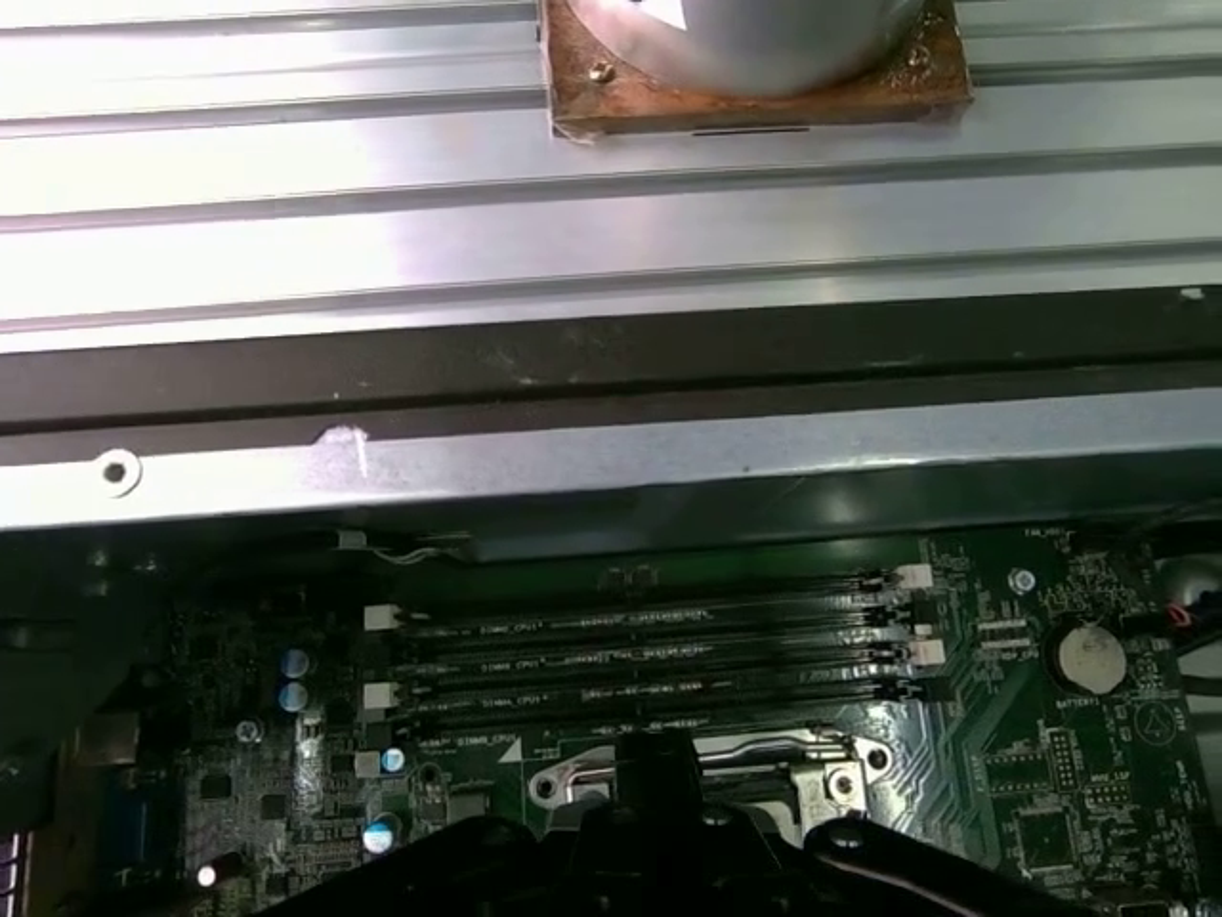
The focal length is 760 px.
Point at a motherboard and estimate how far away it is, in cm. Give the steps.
Location: (969, 688)
Endpoints: (185, 730), (1187, 712)
Apparent span = √((1187 − 185)² + (730 − 712)²) = 1002 px
Actual span ≈ 29.3 cm
Distance from the camera = focal length × actual span ÷ apparent span = 760 × 29.3 ÷ 1002 = 22.2 cm
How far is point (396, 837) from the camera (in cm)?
20.5
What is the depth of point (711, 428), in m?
0.080
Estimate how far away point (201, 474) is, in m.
0.077
